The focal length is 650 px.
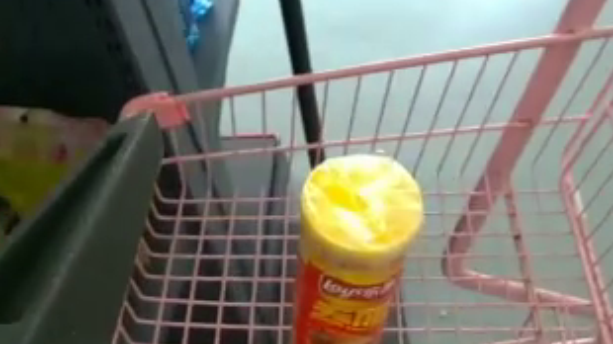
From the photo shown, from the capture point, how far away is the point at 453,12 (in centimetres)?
187.2

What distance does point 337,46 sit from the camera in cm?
183.0

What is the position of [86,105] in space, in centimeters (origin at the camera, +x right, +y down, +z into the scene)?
(-20.1, -6.2, 61.5)

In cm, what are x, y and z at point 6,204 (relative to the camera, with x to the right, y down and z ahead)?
(-29.6, 3.2, 67.1)

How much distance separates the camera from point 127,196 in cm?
11.3

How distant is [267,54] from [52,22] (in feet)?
4.166

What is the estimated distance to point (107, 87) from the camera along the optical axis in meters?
0.597

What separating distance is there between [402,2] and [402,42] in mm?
180

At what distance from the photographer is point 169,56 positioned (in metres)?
0.678

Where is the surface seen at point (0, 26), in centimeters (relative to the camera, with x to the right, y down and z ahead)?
(-24.9, -12.0, 55.0)

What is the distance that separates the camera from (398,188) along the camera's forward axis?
36.6cm

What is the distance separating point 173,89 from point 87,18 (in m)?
0.159

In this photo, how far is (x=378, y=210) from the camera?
35.6 cm

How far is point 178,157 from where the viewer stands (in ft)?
2.029

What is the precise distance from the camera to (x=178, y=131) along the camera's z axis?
2.016 feet

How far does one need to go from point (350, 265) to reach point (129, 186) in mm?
255
